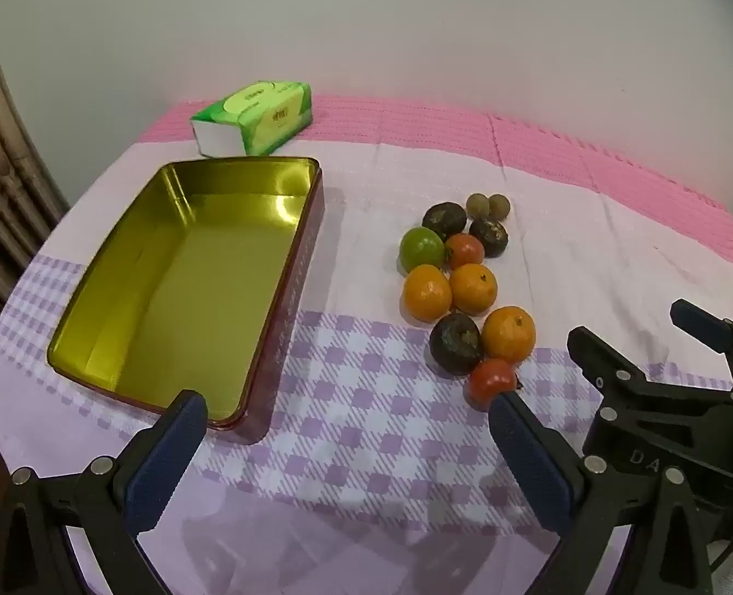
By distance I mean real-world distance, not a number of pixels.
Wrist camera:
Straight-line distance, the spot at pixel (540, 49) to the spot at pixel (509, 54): 5 cm.
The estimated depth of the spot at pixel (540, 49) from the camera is 34 cm.
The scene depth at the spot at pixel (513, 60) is 37 cm.
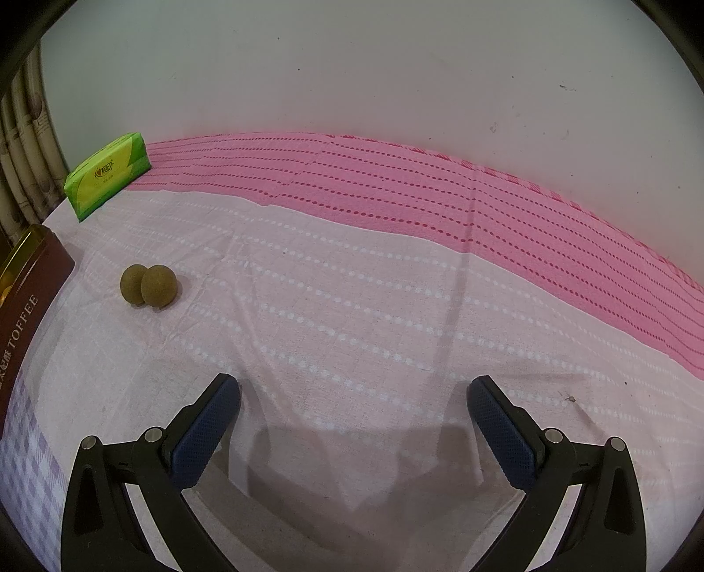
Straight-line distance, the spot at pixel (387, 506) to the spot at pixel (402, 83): 32 cm.
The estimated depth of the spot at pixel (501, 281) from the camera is 15 cm.
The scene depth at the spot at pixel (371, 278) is 15 cm.
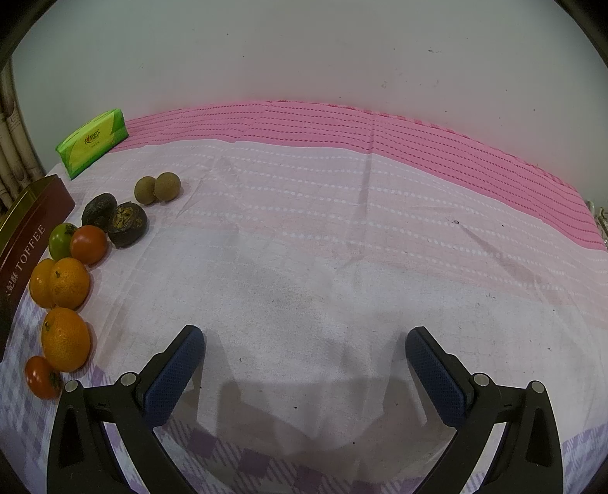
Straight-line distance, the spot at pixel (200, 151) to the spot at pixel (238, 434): 26 cm.
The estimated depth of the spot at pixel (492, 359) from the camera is 9 cm.
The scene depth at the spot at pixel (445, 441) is 7 cm.
